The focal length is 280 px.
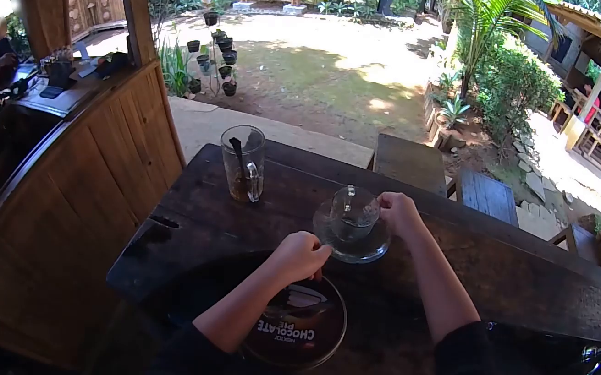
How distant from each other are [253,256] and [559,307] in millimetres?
694

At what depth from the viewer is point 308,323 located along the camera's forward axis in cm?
43.7

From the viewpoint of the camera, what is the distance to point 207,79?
3314 millimetres

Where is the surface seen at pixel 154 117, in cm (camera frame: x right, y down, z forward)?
(-69.4, -34.5, 119.2)

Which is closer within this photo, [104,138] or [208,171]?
[208,171]

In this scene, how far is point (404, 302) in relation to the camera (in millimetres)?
561

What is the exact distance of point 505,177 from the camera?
233.6cm

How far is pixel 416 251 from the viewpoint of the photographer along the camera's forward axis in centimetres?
40.1

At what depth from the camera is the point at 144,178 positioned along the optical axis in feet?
4.08

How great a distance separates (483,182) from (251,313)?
1143mm

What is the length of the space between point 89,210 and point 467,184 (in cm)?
160.3

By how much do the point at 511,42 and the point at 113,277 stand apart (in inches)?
150.27

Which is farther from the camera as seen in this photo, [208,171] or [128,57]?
[128,57]

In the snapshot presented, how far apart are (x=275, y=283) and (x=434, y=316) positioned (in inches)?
9.33

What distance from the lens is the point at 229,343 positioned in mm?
333

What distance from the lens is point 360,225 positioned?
1.548 ft

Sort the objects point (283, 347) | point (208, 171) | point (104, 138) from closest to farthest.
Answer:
point (283, 347) → point (208, 171) → point (104, 138)

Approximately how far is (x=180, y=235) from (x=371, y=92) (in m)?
3.79

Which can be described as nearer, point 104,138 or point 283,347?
point 283,347

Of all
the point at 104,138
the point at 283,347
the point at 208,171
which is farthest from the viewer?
the point at 104,138

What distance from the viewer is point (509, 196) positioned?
3.312ft

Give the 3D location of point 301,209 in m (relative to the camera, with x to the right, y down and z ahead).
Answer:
(0.001, 0.041, 0.528)

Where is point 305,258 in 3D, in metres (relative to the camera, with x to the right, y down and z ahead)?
(0.006, 0.099, 0.384)
